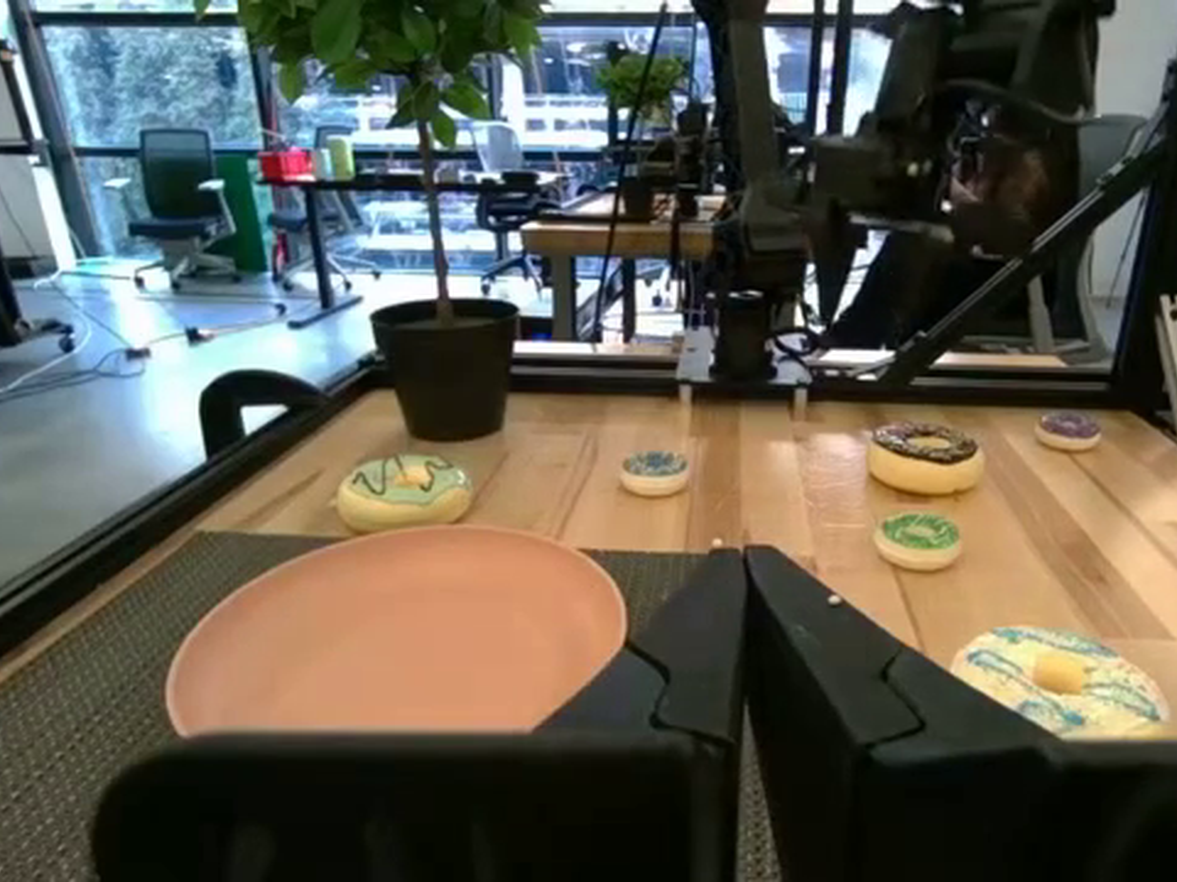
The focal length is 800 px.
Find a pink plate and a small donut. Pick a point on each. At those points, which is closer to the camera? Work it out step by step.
Pink plate: pixel (437, 628), depth ≈ 39.2 cm
Small donut: pixel (923, 461), depth ≈ 54.6 cm
Depths: 39.2 < 54.6
Answer: pink plate
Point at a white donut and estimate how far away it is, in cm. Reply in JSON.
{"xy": [1102, 701], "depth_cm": 30.9}
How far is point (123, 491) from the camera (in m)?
2.495
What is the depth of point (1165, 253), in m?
0.672
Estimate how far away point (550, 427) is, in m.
0.672
